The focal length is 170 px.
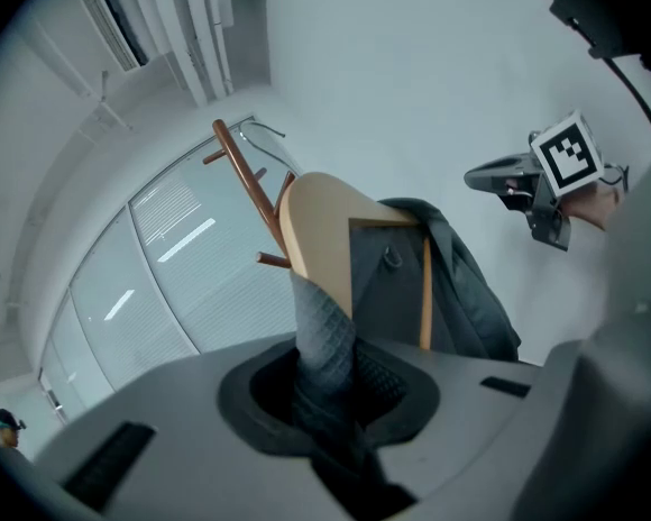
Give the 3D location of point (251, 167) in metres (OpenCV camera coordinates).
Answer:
(-0.404, -0.506, 0.806)

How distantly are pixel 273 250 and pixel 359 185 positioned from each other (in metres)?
0.600

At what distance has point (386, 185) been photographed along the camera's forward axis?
775mm

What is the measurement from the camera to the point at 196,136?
0.743m

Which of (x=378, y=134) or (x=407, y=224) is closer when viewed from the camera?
(x=407, y=224)

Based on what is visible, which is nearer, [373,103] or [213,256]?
[373,103]

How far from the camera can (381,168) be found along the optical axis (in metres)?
0.733

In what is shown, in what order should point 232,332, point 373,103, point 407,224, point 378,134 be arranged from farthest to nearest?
point 232,332
point 378,134
point 373,103
point 407,224

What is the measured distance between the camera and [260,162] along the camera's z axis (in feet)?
2.686

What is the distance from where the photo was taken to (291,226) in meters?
0.092

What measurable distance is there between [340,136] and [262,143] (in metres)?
0.461

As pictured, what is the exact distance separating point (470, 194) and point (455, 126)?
0.237 meters

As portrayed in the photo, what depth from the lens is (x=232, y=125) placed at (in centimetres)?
79.5

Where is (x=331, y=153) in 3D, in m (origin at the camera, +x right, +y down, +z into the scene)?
(0.039, -0.638, 0.897)

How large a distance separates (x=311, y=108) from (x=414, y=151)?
2.305ft

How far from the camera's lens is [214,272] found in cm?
73.3

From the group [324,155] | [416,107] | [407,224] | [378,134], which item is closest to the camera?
[407,224]

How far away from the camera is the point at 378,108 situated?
0.514 metres

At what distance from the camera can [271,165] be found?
2.715ft

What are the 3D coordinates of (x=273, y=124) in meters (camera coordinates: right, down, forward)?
(-0.323, -0.845, 0.840)

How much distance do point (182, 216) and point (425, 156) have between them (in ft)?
3.818

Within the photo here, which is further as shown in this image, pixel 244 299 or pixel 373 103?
pixel 244 299

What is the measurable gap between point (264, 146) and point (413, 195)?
854 millimetres
